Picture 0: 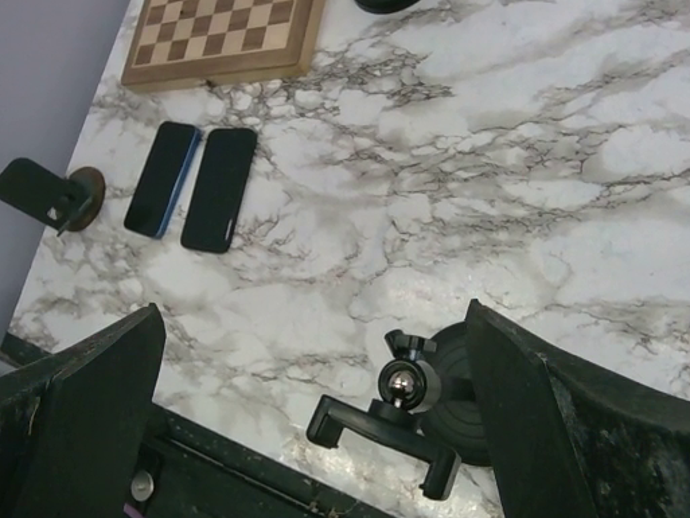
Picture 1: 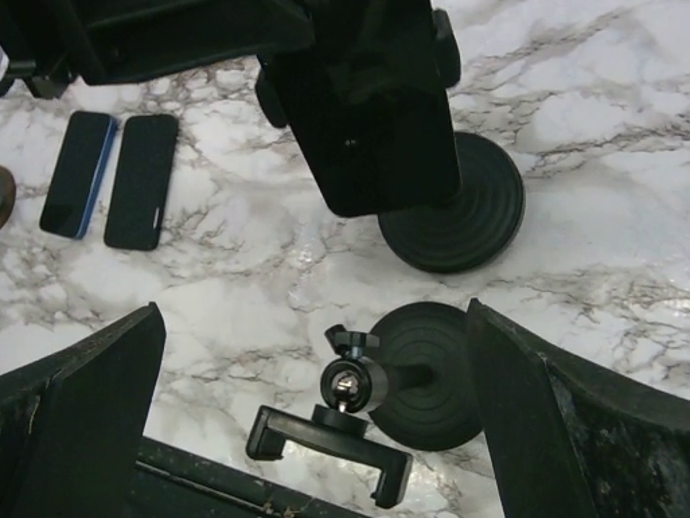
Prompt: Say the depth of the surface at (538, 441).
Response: Estimated at 96 mm.

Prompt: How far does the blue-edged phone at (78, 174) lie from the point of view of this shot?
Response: Maybe 584 mm.

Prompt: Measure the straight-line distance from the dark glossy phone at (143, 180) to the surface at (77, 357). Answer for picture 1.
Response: 483 mm

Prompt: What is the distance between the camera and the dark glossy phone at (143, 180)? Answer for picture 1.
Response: Maybe 551 mm.

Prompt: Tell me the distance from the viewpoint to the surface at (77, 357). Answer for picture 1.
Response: The camera is 106 mm from the surface at (77, 357).

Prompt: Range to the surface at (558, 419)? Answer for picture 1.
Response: Maybe 87 mm.

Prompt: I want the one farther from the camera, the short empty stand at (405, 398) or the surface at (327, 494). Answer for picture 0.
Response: the surface at (327, 494)

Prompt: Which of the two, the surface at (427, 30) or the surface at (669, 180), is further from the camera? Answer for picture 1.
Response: The surface at (669, 180), I'd say.

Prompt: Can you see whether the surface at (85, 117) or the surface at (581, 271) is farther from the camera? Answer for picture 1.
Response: Probably the surface at (85, 117).

